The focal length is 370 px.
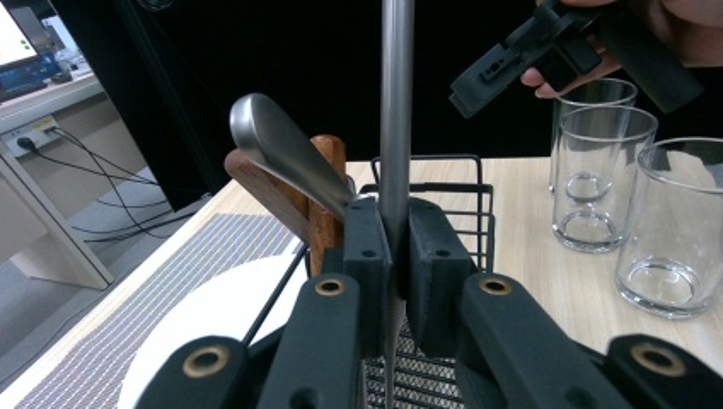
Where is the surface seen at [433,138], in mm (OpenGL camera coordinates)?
(238, 216, -1201)

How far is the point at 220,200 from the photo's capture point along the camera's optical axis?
54.7 centimetres

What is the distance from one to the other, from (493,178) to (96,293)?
1717 millimetres

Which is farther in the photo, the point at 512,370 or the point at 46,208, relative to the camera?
the point at 46,208

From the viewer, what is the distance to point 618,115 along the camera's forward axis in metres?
0.289

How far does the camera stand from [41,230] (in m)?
1.346

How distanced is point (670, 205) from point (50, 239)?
72.58 inches

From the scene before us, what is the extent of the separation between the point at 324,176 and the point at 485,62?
186 mm

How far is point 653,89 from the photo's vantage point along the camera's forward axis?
23.2 centimetres

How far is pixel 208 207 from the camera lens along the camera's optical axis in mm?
538

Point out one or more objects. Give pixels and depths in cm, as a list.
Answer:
- slim metal utensil handle (396, 109): 9.2 cm
- rounded steel handle (285, 154): 8.5 cm

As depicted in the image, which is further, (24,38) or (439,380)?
(24,38)

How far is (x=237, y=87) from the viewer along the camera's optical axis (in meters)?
1.354

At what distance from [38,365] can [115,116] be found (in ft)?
4.855

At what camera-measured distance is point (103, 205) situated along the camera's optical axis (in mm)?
2188

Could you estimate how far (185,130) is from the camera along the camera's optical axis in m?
1.426

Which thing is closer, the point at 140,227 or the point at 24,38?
the point at 24,38

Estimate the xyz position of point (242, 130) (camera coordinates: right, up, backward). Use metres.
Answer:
(-0.024, 0.015, -0.076)
